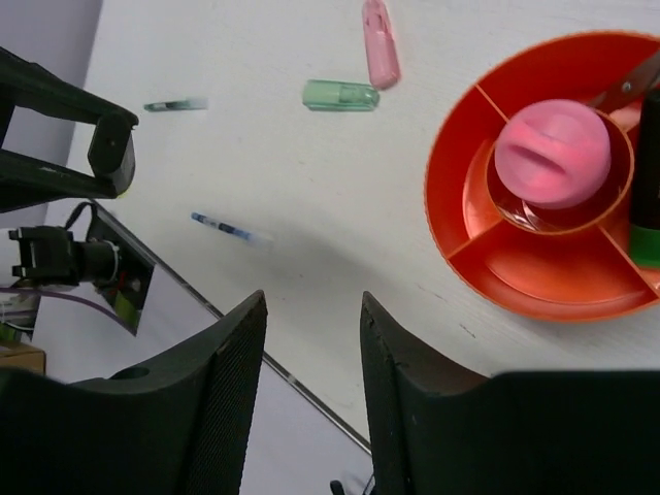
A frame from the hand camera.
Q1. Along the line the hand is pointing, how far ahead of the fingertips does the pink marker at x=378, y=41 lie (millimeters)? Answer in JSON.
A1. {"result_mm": 302}

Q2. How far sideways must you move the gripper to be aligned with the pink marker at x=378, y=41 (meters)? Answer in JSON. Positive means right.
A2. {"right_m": 0.049}

